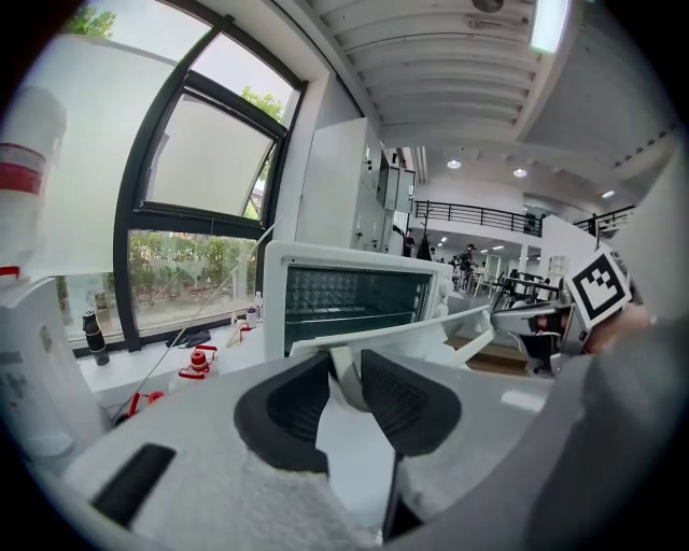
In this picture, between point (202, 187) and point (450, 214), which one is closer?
point (202, 187)

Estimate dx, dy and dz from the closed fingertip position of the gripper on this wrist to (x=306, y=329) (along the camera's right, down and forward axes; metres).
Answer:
(-0.075, 0.046, 0.156)

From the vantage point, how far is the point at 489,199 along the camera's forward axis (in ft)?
16.003

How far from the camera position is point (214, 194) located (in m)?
0.836

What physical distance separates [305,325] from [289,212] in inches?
39.56

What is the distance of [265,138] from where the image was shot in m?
0.986

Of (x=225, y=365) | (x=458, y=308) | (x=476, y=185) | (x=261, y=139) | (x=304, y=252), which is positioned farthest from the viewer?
(x=476, y=185)

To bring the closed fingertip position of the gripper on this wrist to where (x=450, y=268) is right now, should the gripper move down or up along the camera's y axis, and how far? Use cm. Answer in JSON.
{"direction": "up", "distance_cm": 6.3}

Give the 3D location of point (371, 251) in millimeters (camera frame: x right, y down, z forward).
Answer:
(199, -157, 1186)

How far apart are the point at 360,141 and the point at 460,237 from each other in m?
6.715

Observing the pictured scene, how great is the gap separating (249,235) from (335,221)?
62.7cm

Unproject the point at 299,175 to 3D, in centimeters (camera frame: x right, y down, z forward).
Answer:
(-31.4, -67.2, 101.2)

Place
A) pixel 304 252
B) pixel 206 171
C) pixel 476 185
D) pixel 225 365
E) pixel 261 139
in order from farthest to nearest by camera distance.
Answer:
1. pixel 476 185
2. pixel 261 139
3. pixel 206 171
4. pixel 225 365
5. pixel 304 252

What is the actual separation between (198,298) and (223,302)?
0.242 meters

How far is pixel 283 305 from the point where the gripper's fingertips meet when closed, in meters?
0.138

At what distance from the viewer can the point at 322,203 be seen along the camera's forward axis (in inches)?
36.81

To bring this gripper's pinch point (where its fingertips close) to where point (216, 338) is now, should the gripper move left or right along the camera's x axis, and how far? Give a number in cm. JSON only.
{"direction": "left", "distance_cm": 77.3}

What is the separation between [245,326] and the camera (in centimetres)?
95.0

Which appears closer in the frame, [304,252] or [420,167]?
[304,252]

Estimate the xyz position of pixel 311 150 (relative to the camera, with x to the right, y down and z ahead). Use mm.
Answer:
(-232, -853, 963)

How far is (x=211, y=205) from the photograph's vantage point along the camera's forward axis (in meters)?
0.838

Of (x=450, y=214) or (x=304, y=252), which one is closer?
(x=304, y=252)

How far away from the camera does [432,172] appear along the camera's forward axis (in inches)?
228.83

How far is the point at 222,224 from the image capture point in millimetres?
839

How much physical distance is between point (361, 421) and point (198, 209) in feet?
3.756

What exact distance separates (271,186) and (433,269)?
1.233 meters

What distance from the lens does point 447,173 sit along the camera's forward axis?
18.190 feet
